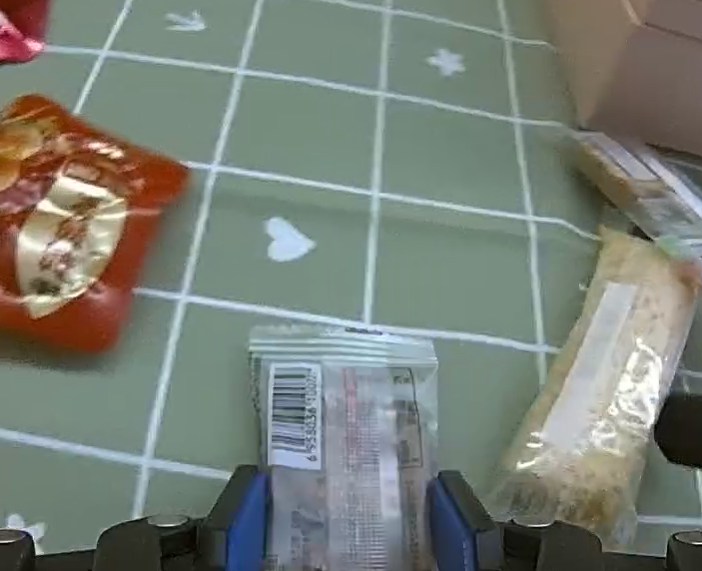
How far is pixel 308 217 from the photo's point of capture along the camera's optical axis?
0.721 feet

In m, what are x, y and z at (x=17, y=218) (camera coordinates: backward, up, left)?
(-0.182, 0.018, 0.087)

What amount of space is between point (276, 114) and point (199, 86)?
29 millimetres

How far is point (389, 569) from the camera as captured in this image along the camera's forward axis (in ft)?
0.42

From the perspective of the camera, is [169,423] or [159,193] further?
[159,193]

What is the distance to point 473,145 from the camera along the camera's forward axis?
0.823 feet

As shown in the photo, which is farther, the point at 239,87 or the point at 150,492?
the point at 239,87

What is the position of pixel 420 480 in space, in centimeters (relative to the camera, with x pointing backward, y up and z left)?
(-14.0, -3.7, -1.4)

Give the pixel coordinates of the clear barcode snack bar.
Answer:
(346, 449)

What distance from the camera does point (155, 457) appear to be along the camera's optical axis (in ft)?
0.56

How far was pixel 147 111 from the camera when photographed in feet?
0.77

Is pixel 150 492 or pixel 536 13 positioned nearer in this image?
pixel 150 492

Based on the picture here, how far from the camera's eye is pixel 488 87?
0.887 feet

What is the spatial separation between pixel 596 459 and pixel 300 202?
0.371ft

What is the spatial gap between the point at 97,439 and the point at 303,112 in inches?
5.09

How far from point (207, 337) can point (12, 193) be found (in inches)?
2.62

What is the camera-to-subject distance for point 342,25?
0.28 meters

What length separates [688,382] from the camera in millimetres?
211
